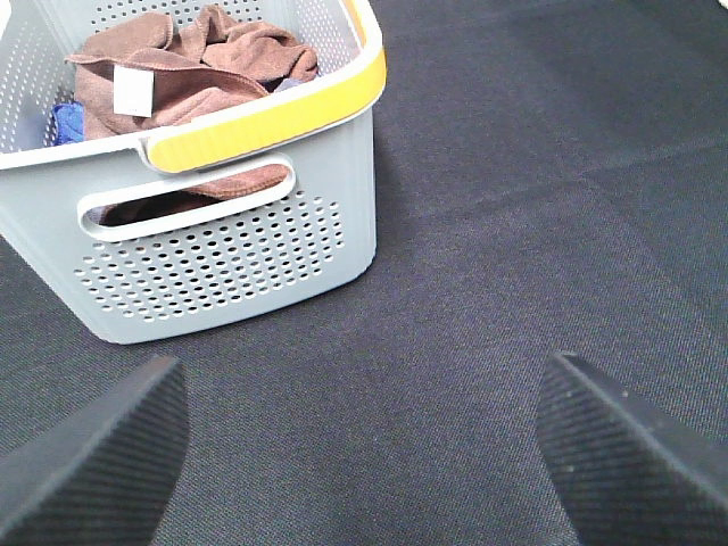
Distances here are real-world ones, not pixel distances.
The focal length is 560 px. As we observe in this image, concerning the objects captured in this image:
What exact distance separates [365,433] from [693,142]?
0.406 m

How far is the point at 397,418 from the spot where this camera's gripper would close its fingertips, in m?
0.267

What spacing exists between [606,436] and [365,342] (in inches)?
12.75

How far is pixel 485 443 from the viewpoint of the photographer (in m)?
0.360

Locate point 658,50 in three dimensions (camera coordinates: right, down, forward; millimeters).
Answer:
(326, -218, 625)

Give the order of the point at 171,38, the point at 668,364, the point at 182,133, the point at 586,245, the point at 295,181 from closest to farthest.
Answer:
the point at 182,133 → the point at 295,181 → the point at 668,364 → the point at 586,245 → the point at 171,38

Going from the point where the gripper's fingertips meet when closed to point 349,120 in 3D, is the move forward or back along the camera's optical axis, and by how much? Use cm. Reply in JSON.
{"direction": "forward", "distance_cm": 18.9}

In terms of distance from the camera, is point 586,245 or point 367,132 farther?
point 586,245

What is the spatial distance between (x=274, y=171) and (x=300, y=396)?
0.159m

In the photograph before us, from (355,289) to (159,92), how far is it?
21.2 centimetres

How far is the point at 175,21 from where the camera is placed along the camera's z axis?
59.7cm

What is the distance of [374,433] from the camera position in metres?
0.368

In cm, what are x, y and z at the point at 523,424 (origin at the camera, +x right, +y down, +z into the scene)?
(10.5, 11.5, 36.6)

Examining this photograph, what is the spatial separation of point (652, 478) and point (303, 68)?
0.528 metres

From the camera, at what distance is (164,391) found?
106 mm

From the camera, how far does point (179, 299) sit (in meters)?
0.386

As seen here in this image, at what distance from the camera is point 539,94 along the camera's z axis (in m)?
0.588

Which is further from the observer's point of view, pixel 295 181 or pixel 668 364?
pixel 668 364

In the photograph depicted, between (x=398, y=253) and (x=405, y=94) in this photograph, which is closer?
(x=398, y=253)

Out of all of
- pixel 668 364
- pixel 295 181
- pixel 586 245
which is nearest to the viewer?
pixel 295 181

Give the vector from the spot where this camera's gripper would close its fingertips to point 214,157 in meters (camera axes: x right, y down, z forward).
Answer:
(-0.076, -0.078, 0.167)

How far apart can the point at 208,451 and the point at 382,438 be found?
11.4 centimetres

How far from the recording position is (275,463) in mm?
361

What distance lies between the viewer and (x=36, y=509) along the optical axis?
0.067 metres

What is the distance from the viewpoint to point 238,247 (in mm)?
364

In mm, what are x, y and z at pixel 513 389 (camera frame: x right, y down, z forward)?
(102, 96, 381)

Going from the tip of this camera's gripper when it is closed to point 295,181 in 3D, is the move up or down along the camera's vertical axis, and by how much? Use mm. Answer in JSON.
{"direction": "up", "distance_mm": 72}
